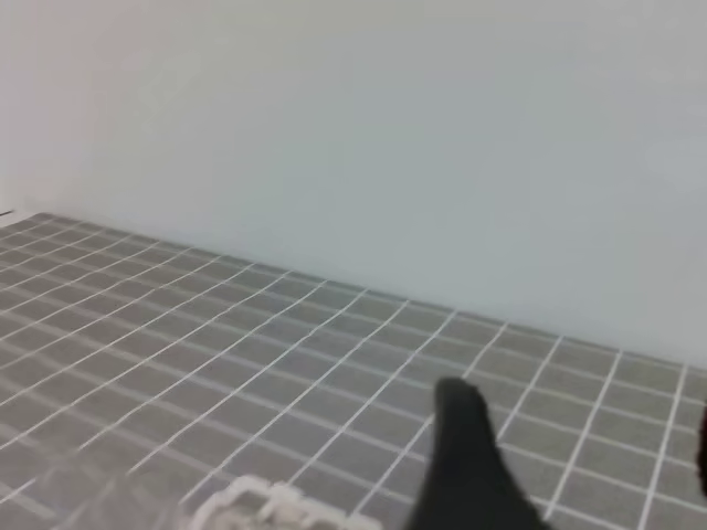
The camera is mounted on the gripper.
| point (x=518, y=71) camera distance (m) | 0.540 |
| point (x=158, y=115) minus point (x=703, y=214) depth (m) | 0.283 |
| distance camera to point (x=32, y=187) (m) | 0.988 |
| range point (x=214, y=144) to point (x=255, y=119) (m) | 0.070 |
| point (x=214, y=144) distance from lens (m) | 0.754 |
